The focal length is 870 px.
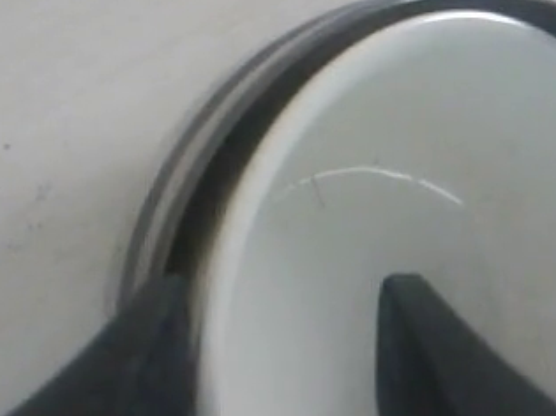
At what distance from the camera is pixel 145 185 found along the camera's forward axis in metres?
0.220

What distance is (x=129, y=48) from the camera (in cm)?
21.9

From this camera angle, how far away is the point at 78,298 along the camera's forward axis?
21.5 centimetres

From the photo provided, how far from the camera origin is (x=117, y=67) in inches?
8.58

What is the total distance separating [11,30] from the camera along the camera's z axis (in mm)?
211

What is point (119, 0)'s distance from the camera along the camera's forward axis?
0.716 feet
